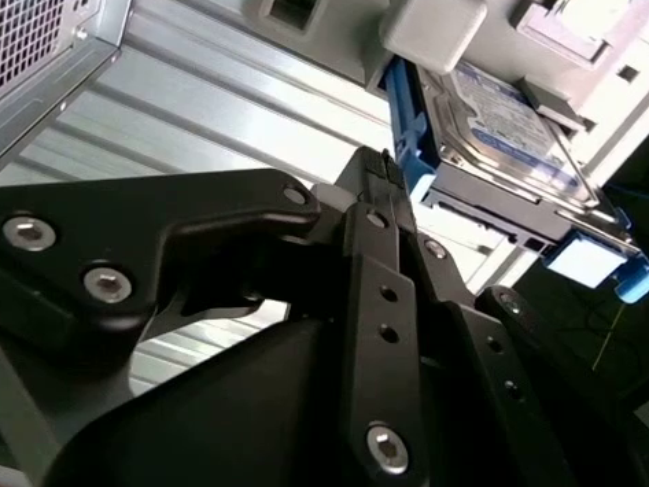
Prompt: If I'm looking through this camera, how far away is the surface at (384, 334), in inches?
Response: 3.5 inches

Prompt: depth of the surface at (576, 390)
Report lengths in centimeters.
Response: 10.0 centimeters

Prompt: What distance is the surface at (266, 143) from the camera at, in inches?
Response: 14.7 inches

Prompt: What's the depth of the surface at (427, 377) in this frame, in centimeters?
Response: 9.2 centimeters

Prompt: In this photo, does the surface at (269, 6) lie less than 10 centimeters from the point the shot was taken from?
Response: no

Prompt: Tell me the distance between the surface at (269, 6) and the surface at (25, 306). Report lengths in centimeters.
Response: 24.3 centimeters

